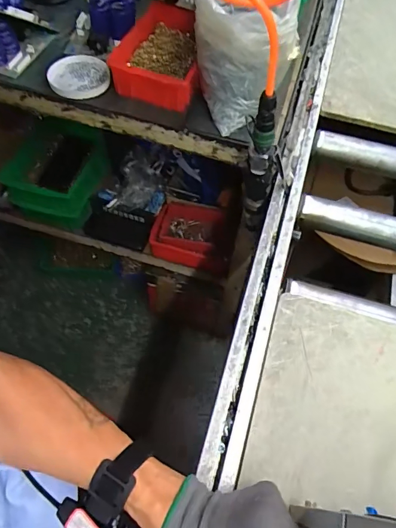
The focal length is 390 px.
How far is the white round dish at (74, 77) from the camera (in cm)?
64.4
